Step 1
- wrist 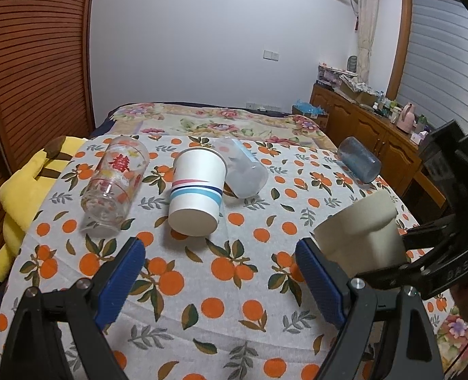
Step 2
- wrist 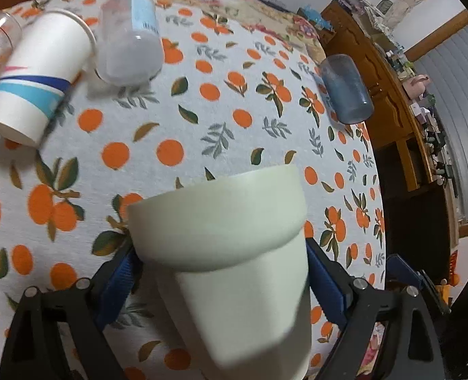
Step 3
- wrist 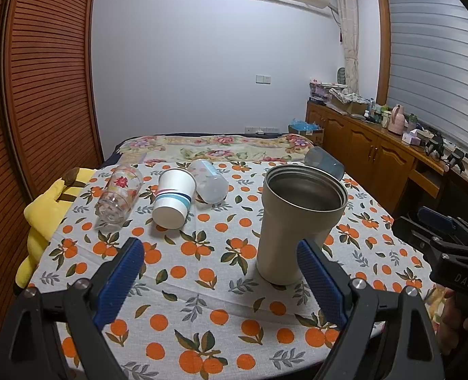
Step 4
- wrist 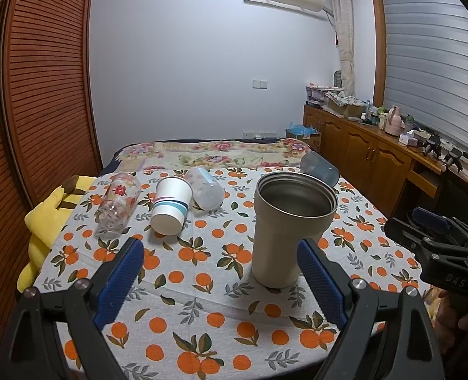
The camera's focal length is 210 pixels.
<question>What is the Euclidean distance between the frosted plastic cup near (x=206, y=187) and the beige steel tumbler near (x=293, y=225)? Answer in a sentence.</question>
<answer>It comes to 0.22 m.</answer>
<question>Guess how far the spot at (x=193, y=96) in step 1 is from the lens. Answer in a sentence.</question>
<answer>It's 1.96 m away.</answer>
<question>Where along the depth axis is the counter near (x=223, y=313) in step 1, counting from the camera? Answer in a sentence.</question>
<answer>The depth is 0.16 m.</answer>
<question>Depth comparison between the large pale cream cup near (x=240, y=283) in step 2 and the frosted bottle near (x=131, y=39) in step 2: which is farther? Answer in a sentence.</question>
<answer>The frosted bottle is further.</answer>
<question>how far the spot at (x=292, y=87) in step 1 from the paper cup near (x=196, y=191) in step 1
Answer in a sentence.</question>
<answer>That's roughly 2.31 m.</answer>
